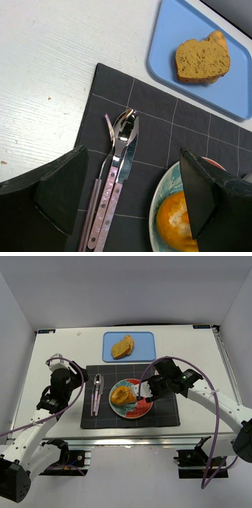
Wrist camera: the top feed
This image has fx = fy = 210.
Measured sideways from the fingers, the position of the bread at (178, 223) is 2in to the right.
